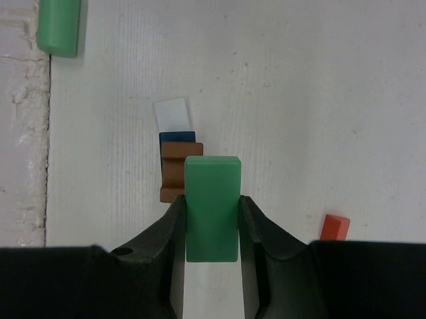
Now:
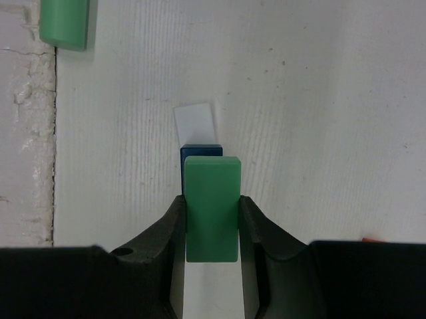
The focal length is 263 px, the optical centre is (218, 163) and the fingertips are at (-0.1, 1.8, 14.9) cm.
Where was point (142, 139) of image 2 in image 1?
[127, 132]
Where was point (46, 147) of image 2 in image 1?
[41, 141]
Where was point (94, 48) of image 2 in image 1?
[83, 55]
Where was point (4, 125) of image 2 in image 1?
[3, 122]
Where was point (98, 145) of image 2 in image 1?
[87, 138]
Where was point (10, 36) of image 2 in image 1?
[10, 45]
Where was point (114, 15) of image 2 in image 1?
[101, 27]
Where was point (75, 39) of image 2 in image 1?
[68, 46]
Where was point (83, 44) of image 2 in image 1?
[74, 51]
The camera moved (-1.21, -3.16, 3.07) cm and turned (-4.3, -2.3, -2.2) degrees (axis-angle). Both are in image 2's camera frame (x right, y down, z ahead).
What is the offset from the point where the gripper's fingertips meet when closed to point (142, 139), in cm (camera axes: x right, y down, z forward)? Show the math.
Match in image 1: (127, 132)
Lens distortion: small
Without the rotation = (127, 132) rotated by (4.3, 2.3, 2.2) degrees = (139, 109)
Parallax in y = 109 - 139 = -30 px
Pixels from centre = 109 - 163 = -54 px
Depth = (focal length * move down - pixels from centre * move ahead) / parallax = (263 * (-3.16) - (-54) * 3.07) / (-30) = (-831.08 - (-165.78)) / (-30) = -665.3 / (-30) = 22.2 cm
Right of the camera = (x - centre x) * depth / focal length = (142 - 218) * 22.2 / 263 = -6.4 cm
Down from the camera = (y - centre y) * depth / focal length = (139 - 163) * 22.2 / 263 = -2.0 cm
Offset = (right, down, depth) - fingertips = (-6.4, -2.0, 22.2) - (-0.1, 1.8, 14.9) = (-6.3, -3.8, 7.3) cm
Between the fingers? no
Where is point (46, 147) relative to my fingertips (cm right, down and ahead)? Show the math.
Match in image 1: (41, 141)
Lens distortion: small
Without the rotation = (41, 141) rotated by (4.3, 2.3, 2.2) degrees = (56, 115)
Parallax in y = 115 - 147 = -32 px
Pixels from centre = 115 - 163 = -48 px
Depth = (focal length * move down - pixels from centre * move ahead) / parallax = (263 * (-3.16) - (-48) * 3.07) / (-32) = (-831.08 - (-147.36)) / (-32) = -683.72 / (-32) = 21.4 cm
Right of the camera ~ -14.2 cm
Down from the camera ~ -1.4 cm
Offset = (right, down, depth) - fingertips = (-14.2, -1.4, 21.4) - (-0.1, 1.8, 14.9) = (-14.1, -3.2, 6.5) cm
Between the fingers? no
